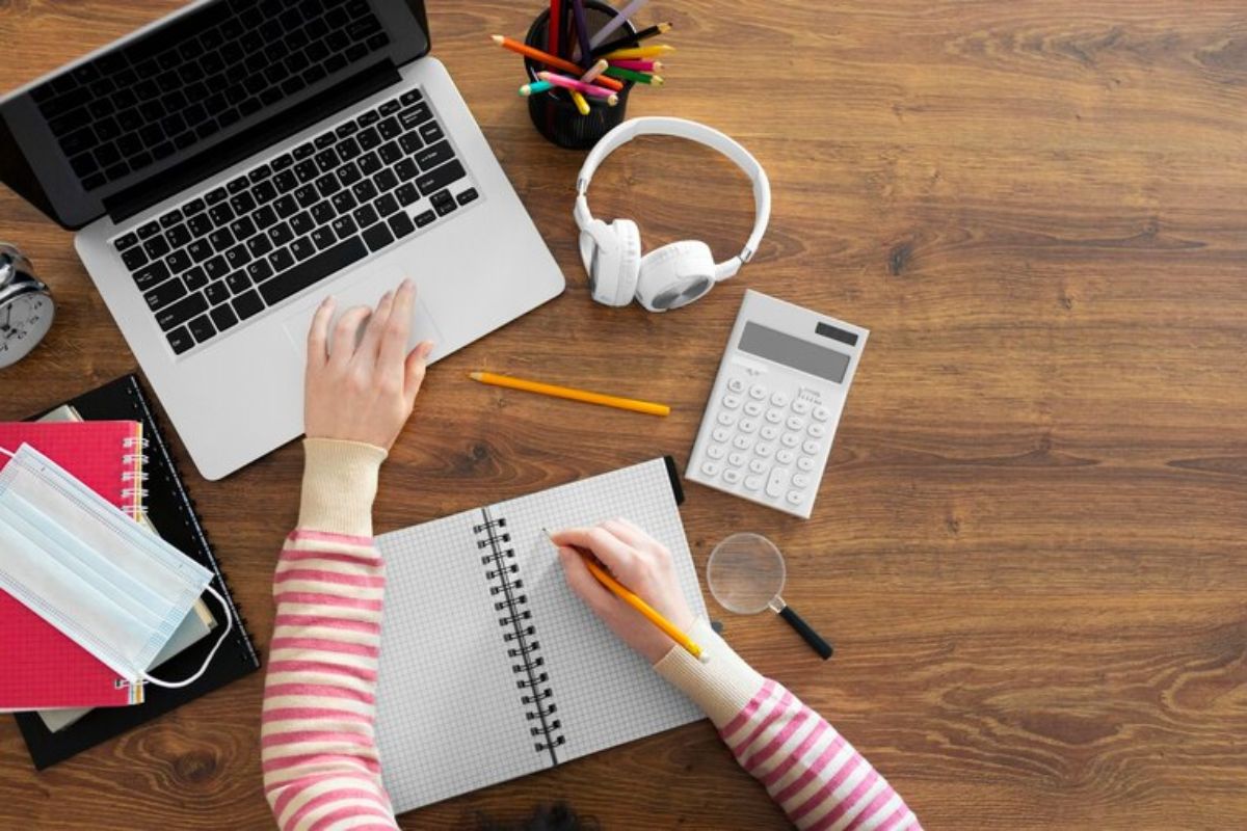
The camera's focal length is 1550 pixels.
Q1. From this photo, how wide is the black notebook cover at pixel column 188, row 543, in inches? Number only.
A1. 7.7

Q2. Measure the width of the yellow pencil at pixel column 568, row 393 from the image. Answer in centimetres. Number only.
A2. 0.8

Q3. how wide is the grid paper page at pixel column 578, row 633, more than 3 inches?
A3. Yes.

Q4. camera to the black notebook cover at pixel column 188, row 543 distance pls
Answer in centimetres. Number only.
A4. 124.3

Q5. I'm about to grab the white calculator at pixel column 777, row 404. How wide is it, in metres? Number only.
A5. 0.107

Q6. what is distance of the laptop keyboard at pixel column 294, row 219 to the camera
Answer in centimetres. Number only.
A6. 125.9

